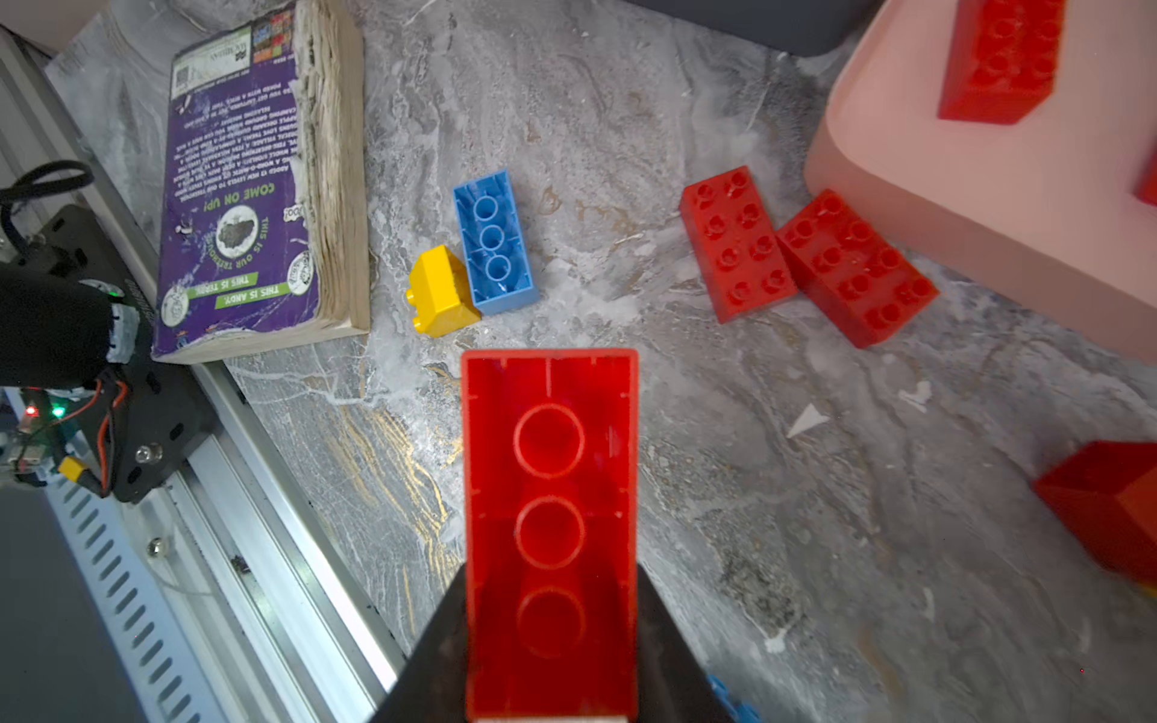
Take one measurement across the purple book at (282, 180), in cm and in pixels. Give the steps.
Actual size ≈ 12.8 cm
Edges: (166, 182), (363, 179)
Size in the image = sqrt((363 - 166)^2 + (182 - 179)^2) = 197 px
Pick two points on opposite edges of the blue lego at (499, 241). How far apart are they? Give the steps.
Actual size ≈ 3.2 cm
Edges: (464, 251), (522, 236)
Size in the image = sqrt((522 - 464)^2 + (251 - 236)^2) = 60 px
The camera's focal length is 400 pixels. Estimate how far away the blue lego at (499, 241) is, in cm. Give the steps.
Depth = focal length * actual size / size in the image = 400 * 3.2 / 60 = 21.3 cm
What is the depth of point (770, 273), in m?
0.183
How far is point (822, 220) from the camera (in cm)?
18.7
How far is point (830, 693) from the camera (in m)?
0.173
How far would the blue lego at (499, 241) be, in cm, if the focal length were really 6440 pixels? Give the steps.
Depth = focal length * actual size / size in the image = 6440 * 3.2 / 60 = 343.5 cm
